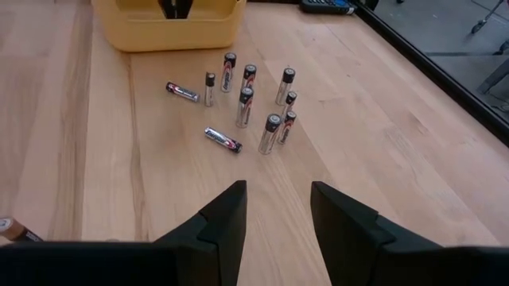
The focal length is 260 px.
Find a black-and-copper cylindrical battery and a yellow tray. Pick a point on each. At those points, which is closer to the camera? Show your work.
Black-and-copper cylindrical battery: at (273, 123), depth ~ 24.5 cm
Yellow tray: at (140, 31), depth ~ 32.2 cm
Comparison: 24.5 < 32.2
Closer: black-and-copper cylindrical battery
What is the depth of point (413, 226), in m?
0.26
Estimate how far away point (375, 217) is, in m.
0.07
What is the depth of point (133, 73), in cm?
32.5
